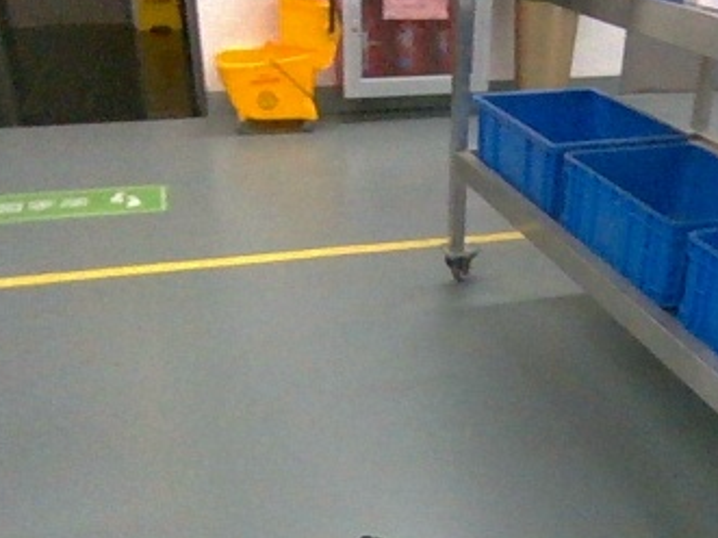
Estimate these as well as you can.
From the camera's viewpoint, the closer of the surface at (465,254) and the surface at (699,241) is the surface at (699,241).
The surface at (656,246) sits 152 cm from the camera.
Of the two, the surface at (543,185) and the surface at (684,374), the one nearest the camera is the surface at (684,374).
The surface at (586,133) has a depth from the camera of 233 cm.
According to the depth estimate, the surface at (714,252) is 137 cm from the camera.
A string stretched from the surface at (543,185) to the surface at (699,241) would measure 60 cm.
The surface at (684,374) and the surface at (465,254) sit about 119 cm from each other.
